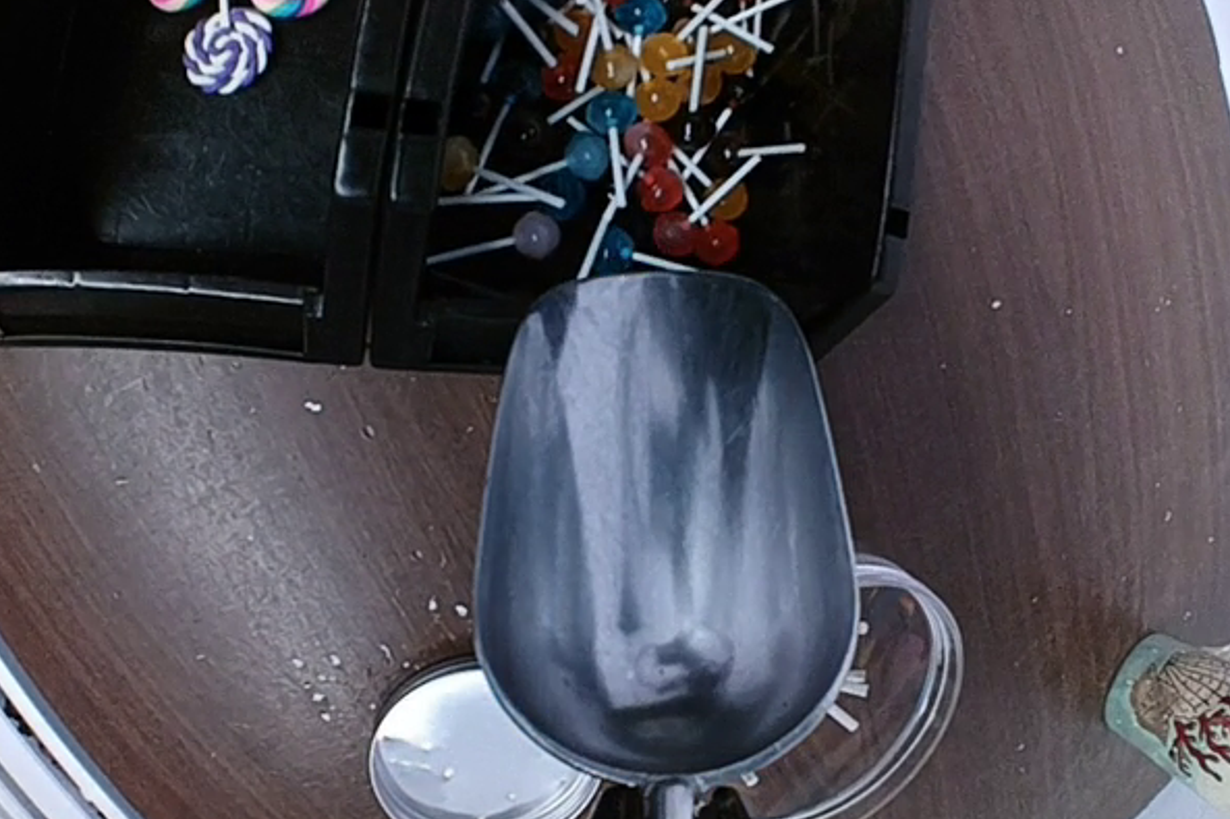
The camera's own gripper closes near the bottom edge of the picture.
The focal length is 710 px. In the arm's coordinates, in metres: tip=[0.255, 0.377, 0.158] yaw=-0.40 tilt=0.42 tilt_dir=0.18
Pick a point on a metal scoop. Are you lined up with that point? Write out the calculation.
Metal scoop: pixel (664, 589)
Where the gripper would land: (513, 532)
Error right in the image ~ 0.008 m
Error up in the image ~ 0.026 m, ignoring height (the point only appears below the landing spot because of the viewpoint)
Image right, in the arm's axes = (cos(yaw), sin(yaw)) = (cos(-0.40), sin(-0.40)) = (0.921, -0.389)
Image up, in the arm's axes = (-sin(yaw), cos(yaw)) = (0.389, 0.921)
Move = error right * image right + error up * image up = 0.008 * (0.921, -0.389) + 0.026 * (0.389, 0.921) = (0.017, 0.021) m
New position = tip + move = (0.255, 0.377) + (0.017, 0.021) = (0.272, 0.398) m
Length of the move = sqrt(0.017**2 + 0.021**2) = 0.027 m
Lined up (within 0.02 m)? 0.027 >= 0.02, so no
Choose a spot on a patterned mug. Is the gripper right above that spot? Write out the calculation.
Patterned mug: pixel (1226, 728)
Where the gripper would land: (513, 532)
Error right in the image ~ 0.368 m
Error up in the image ~ -0.155 m
Image right, in the arm's axes = (cos(yaw), sin(yaw)) = (cos(-0.40), sin(-0.40)) = (0.921, -0.389)
Image up, in the arm's axes = (-sin(yaw), cos(yaw)) = (0.389, 0.921)
Move = error right * image right + error up * image up = 0.368 * (0.921, -0.389) + (-0.155) * (0.389, 0.921) = (0.279, -0.286) m
New position = tip + move = (0.255, 0.377) + (0.279, -0.286) = (0.534, 0.091) m
Length of the move = sqrt(0.279**2 + (-0.286)**2) = 0.400 m
Lined up (within 0.02 m)? 0.400 >= 0.02, so no
